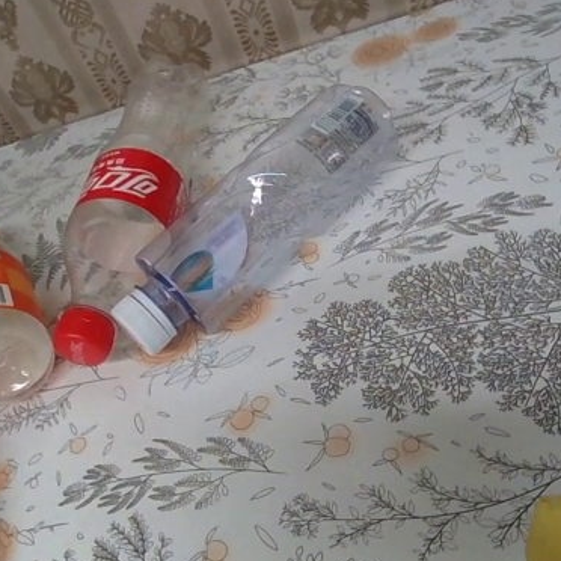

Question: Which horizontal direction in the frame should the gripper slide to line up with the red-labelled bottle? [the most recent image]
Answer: left

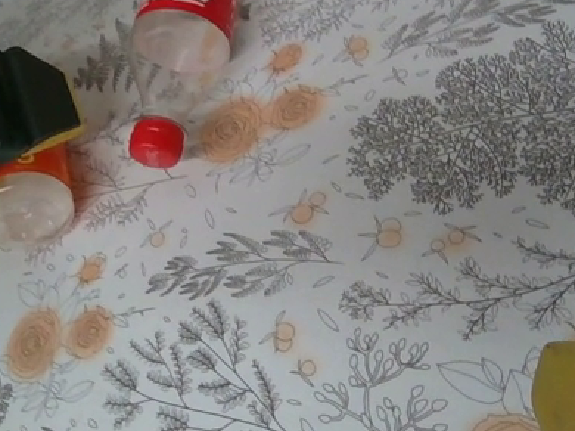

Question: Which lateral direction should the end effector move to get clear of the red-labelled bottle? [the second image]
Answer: right

